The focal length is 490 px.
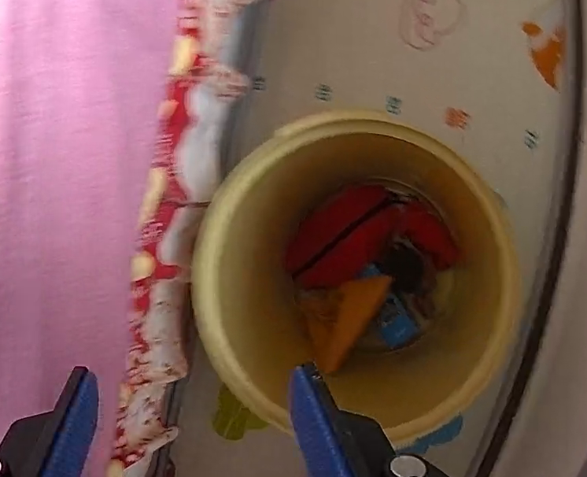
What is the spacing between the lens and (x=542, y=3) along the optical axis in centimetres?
60.8

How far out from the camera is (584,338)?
0.448 m

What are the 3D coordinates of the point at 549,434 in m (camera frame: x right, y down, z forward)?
(0.296, 0.207, 0.454)

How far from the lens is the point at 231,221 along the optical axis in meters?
0.453

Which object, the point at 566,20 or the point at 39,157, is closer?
the point at 39,157

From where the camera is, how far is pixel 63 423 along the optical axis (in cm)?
9.0

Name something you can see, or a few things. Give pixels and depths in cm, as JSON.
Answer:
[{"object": "patterned play mat", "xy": [429, 41], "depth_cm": 65.3}, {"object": "red floral frill", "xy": [193, 167], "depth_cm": 54.4}]

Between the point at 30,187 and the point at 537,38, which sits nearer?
the point at 30,187

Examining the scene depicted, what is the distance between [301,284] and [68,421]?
556mm

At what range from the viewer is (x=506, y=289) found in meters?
0.382

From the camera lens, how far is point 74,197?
12.90 inches

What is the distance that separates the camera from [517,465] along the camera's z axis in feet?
1.675

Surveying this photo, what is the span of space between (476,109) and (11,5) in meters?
0.594

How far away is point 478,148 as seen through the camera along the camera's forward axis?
0.643 m

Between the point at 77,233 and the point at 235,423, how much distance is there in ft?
1.619

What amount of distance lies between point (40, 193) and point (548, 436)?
551mm

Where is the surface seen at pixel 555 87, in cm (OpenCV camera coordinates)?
(39.4, -21.6, 61.1)
